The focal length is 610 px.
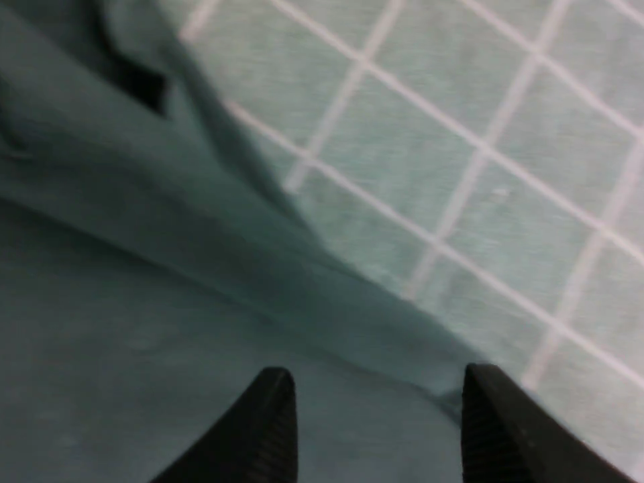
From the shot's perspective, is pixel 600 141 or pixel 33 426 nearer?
pixel 33 426

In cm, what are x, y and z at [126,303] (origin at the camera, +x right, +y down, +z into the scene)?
(-5.6, 1.8, 17.8)

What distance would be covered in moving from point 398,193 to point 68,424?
116mm

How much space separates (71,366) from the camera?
174 mm

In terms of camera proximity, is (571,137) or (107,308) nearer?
(107,308)

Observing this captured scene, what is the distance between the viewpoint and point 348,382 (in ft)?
0.606

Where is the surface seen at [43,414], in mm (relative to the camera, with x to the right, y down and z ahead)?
(-76, 48, 173)

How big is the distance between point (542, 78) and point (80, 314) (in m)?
0.163

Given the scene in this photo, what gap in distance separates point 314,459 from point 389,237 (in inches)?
2.79

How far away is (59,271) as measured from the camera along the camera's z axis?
177 mm

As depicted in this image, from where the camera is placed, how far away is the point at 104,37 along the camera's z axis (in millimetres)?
179

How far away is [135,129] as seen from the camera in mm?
174

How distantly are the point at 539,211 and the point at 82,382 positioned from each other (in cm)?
14.9

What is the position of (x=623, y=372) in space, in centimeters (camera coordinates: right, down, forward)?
(10.1, 4.4, 19.9)

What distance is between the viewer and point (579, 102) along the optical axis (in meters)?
0.204

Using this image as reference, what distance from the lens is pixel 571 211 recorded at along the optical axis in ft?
0.658

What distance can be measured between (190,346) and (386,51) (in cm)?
10.9

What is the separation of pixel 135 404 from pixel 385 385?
73 mm

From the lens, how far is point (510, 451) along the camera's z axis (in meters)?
0.086

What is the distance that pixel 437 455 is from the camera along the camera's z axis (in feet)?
0.616
